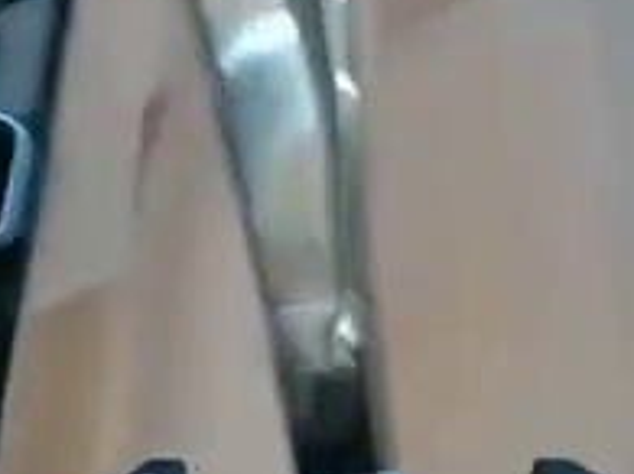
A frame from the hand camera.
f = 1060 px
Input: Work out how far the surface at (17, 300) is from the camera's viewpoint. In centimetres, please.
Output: 31.5 cm.
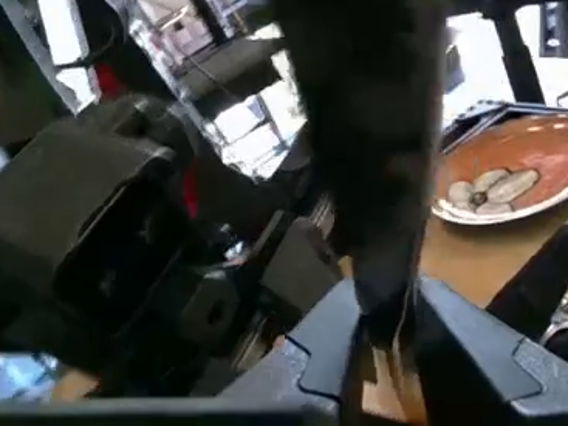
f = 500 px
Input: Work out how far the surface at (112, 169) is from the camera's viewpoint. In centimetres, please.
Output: 14.2 cm.
